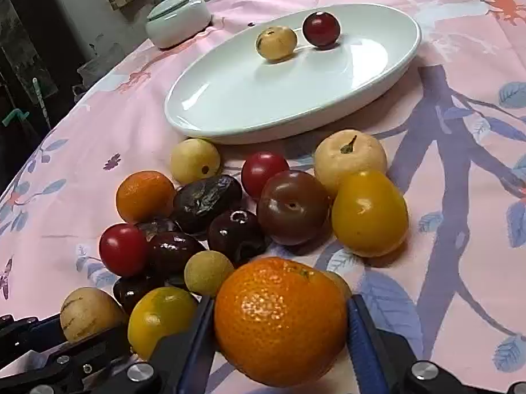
How much jaw opening does the large orange require (mm)? Return JSON. Answer: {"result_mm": 42}
